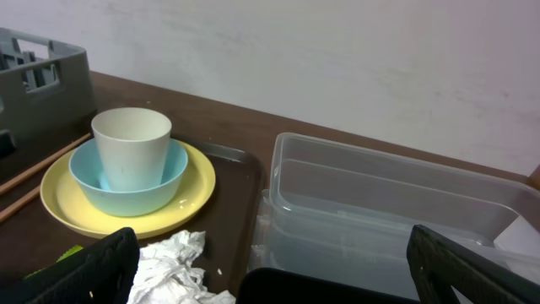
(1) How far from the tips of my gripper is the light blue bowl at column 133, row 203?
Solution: 22 cm
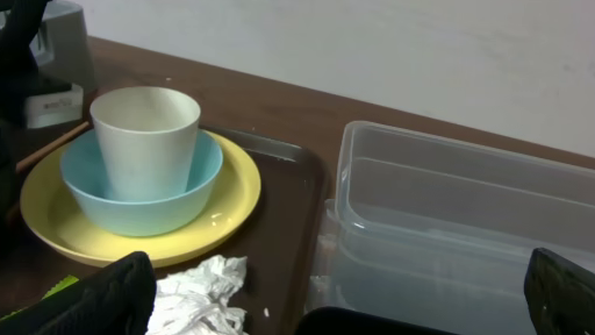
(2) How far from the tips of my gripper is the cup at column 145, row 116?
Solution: 26 cm
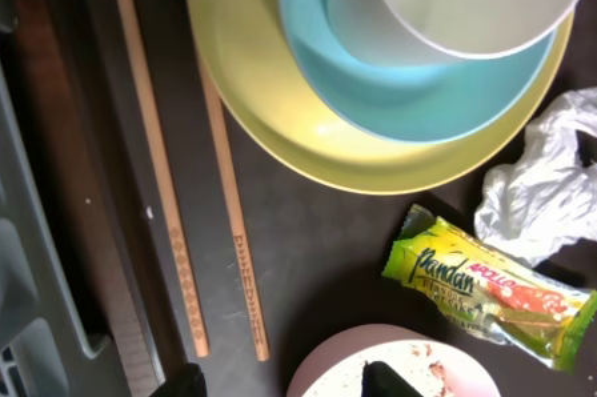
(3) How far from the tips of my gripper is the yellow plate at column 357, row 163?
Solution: 15 cm
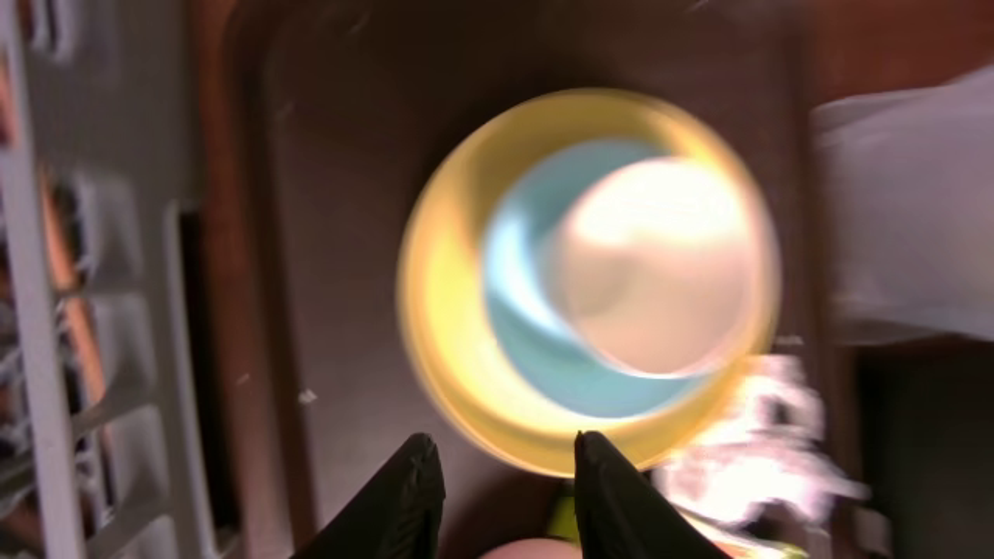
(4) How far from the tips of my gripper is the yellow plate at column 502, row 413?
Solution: 15 cm
